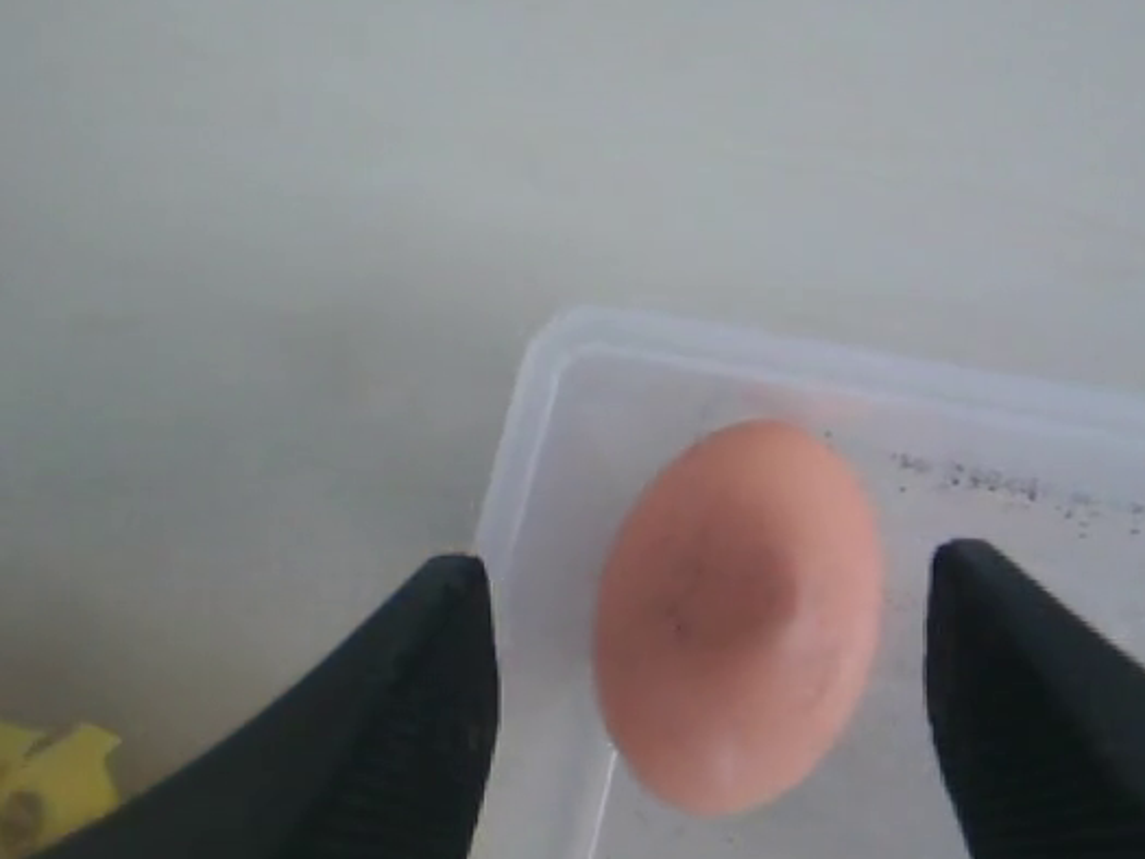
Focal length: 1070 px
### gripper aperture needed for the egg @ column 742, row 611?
~4.3cm

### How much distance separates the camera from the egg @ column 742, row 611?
~14.8cm

